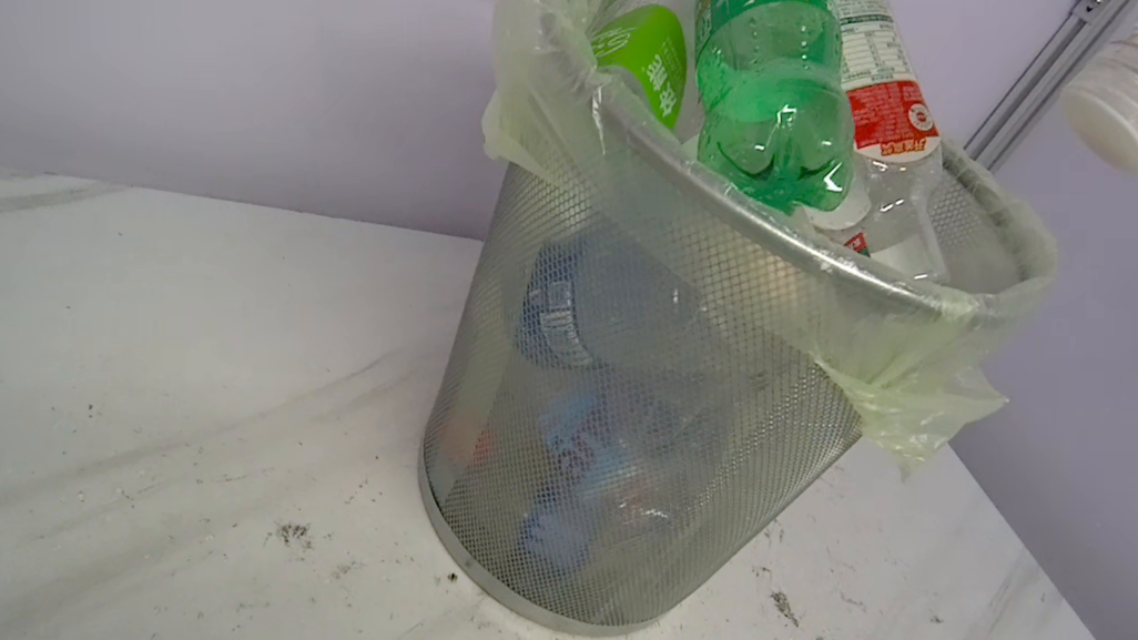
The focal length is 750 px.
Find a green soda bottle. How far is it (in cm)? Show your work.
Position in the image: (776, 140)
Edge pixels: (697, 51), (839, 48)
Apparent size = √((839 − 697)² + (51 − 48)²) = 142 px
Real size ≈ 5.8 cm
Depth = focal length × real size ÷ apparent size = 750 × 5.8 ÷ 142 = 30.6 cm
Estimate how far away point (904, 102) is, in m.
0.350
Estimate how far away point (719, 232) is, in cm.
27.3
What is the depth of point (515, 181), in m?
0.357
